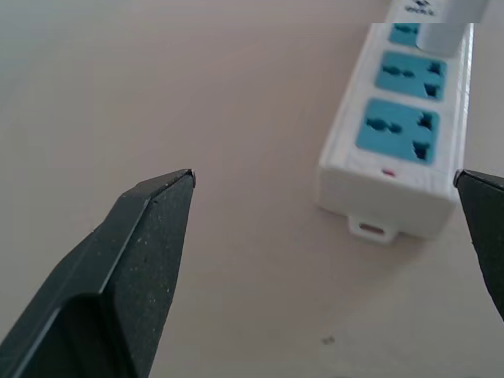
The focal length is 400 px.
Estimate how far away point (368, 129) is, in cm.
17.0
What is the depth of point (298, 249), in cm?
17.6
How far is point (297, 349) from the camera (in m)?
0.15
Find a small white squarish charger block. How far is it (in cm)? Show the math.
Position in the image: (390, 161)
Opposite edges: (339, 109), (465, 126)
Span in pixels = √((465 − 339)² + (126 − 109)²) = 127 px
Real span ≈ 5.5 cm
Depth = focal length × real span / span in pixels = 400 × 5.5 / 127 = 17.3 cm
